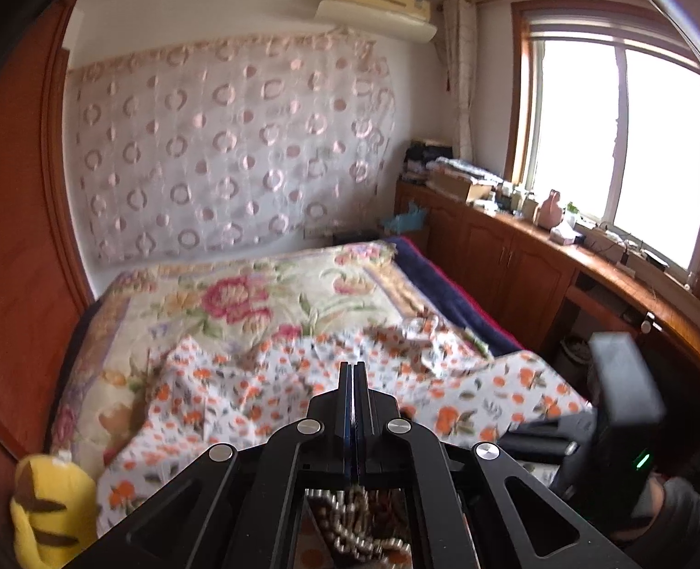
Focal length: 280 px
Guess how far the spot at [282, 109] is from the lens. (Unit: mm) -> 1567 millimeters
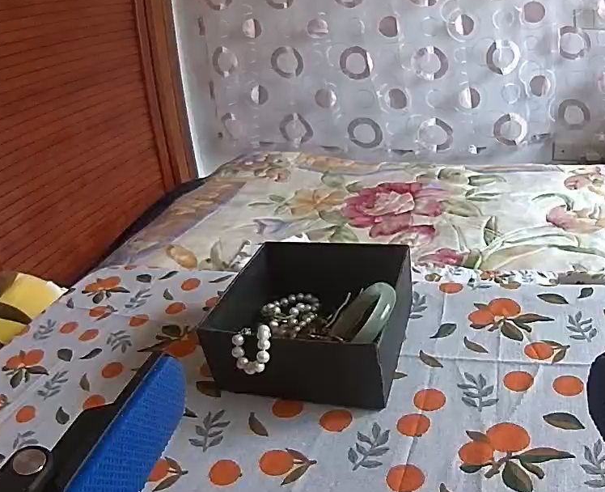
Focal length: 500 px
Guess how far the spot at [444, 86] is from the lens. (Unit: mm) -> 2019 millimeters
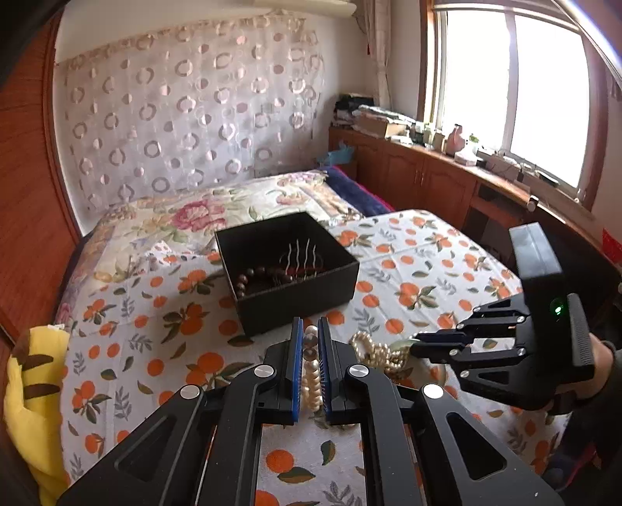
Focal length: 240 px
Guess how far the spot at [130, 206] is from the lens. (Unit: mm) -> 1034 millimeters
